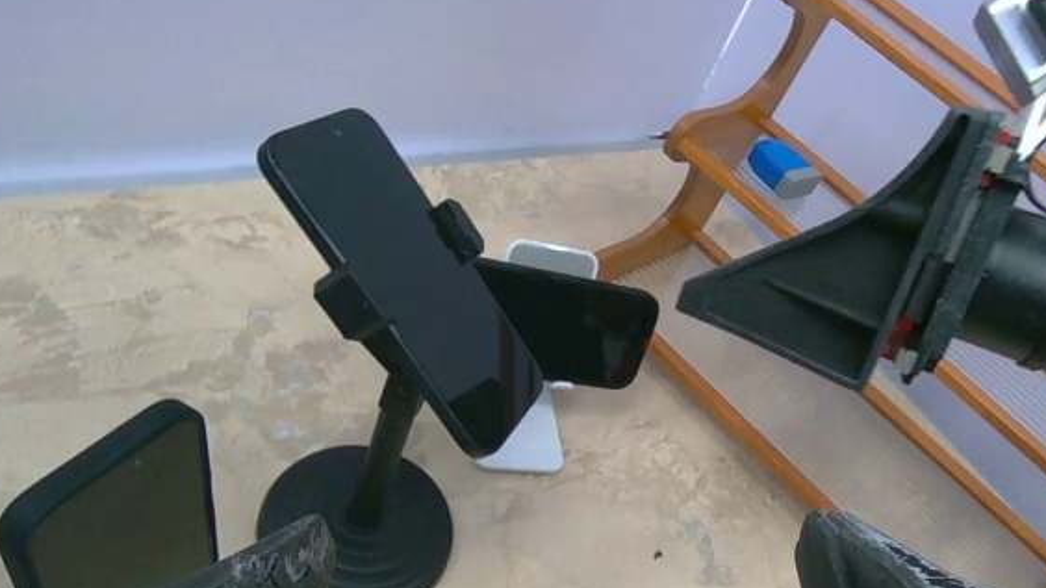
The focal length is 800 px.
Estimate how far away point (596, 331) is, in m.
0.551
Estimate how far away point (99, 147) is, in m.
0.575
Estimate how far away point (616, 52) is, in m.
0.828
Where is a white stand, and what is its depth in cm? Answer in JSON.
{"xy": [531, 453], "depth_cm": 56.2}
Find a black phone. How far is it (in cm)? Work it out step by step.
Position in the image: (104, 533)
Opposite edges: (3, 558), (209, 474)
Apparent span = sqrt((209 - 3)^2 + (558 - 474)^2) = 222 px
True span: about 7.8 cm
Depth = focal length * true span / apparent span = 800 * 7.8 / 222 = 28.1 cm
